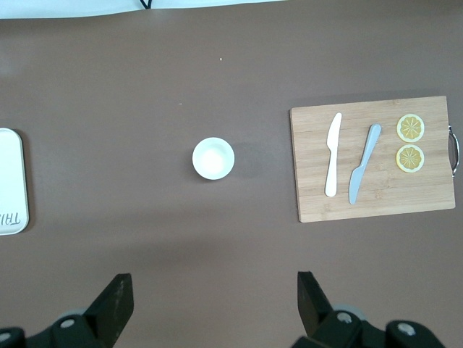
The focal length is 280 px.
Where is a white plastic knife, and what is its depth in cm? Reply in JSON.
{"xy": [333, 133], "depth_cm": 57.4}
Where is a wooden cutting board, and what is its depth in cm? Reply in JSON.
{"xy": [389, 190], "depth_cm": 57.9}
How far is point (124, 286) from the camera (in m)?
0.139
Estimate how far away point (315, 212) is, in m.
0.578
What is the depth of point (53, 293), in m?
0.585
